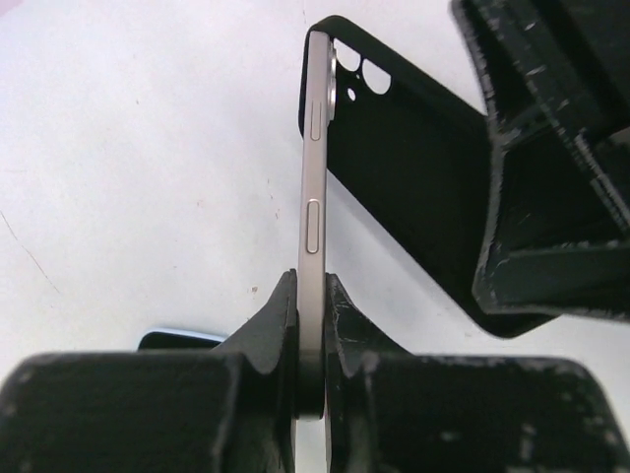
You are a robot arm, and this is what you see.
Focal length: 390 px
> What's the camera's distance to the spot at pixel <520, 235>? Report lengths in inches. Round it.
I'd say 5 inches.
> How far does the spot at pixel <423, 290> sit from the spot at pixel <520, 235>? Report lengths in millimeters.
Roughly 135 millimeters in a straight line.
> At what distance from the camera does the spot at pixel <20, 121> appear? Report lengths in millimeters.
Approximately 372 millimeters.
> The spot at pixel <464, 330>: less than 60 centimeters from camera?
yes
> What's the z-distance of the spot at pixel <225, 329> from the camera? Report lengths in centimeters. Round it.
Looks like 27 centimeters.
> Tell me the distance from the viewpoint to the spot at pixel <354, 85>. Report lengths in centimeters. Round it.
The spot at pixel <354, 85> sits about 18 centimeters away.
